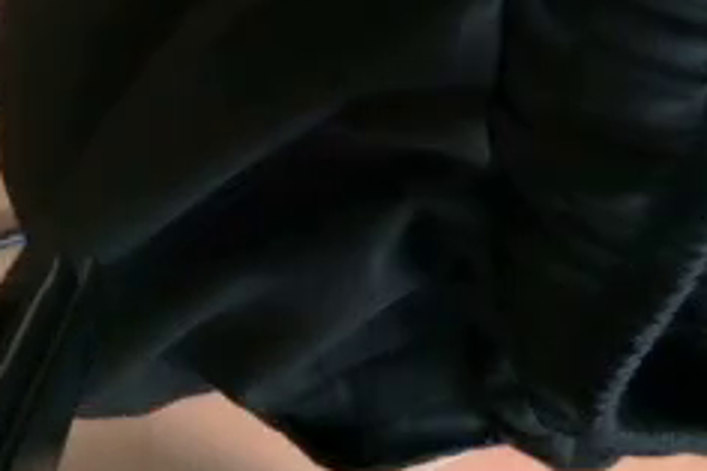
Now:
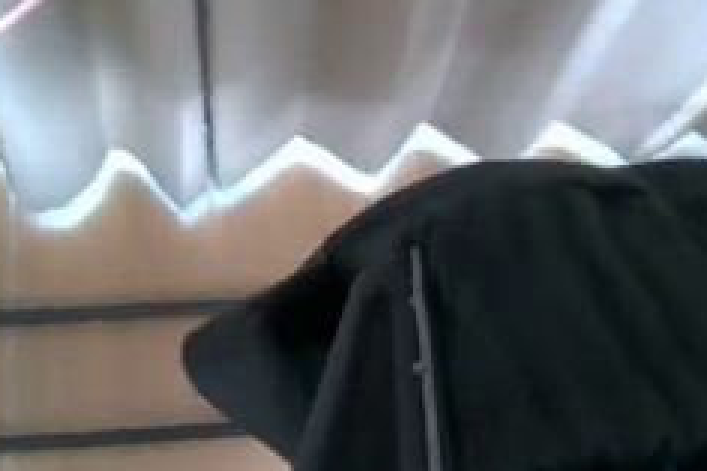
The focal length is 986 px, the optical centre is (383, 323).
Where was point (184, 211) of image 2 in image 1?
out of view
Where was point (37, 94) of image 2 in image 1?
out of view
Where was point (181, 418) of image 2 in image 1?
out of view
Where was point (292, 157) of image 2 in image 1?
out of view
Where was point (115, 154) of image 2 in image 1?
out of view
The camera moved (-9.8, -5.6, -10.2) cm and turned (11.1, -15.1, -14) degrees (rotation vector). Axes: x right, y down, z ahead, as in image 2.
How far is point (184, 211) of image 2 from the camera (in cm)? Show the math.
Match in image 1: out of view, so can't triangulate
Depth by eye ≈ 134.8 cm
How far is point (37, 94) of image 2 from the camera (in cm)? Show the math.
Match in image 1: out of view, so can't triangulate
Depth by eye ≈ 105.4 cm
